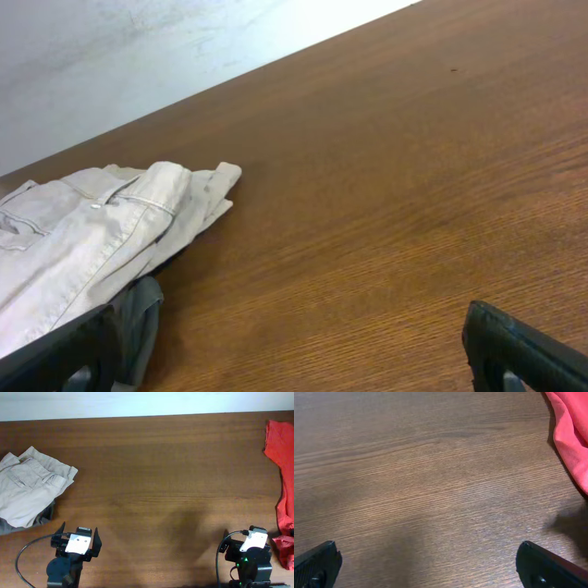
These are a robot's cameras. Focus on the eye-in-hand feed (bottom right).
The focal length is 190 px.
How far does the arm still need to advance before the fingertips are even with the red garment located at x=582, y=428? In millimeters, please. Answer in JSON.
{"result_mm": 184}
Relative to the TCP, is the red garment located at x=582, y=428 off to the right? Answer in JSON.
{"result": true}
